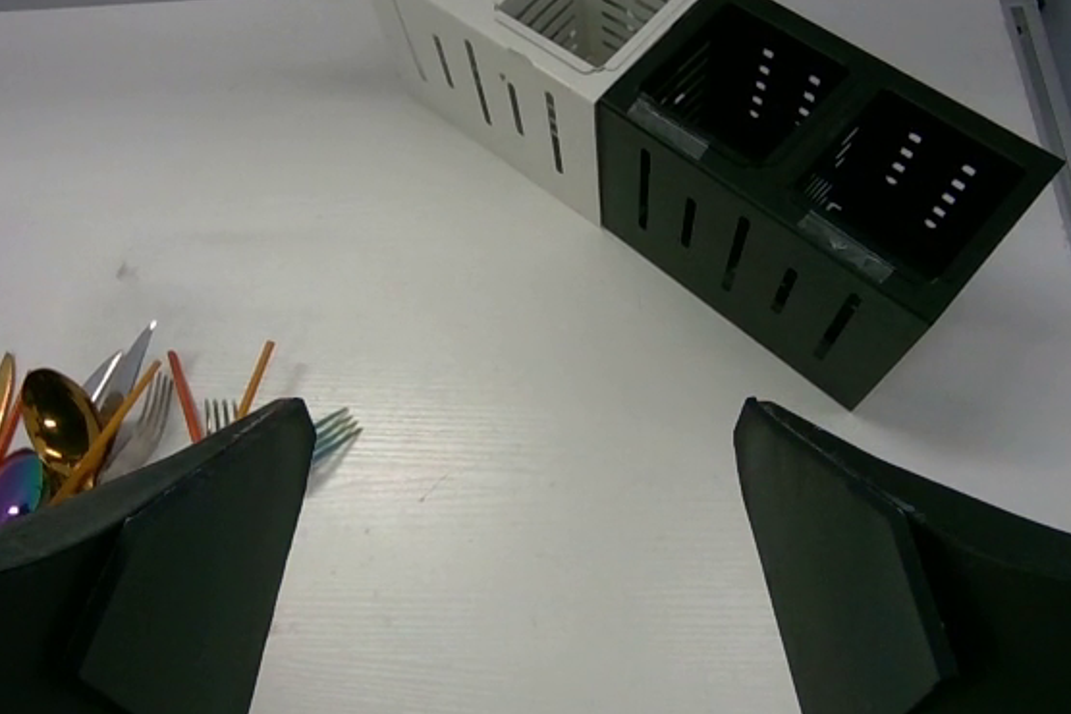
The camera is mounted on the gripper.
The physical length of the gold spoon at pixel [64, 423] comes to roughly 5.8 cm.
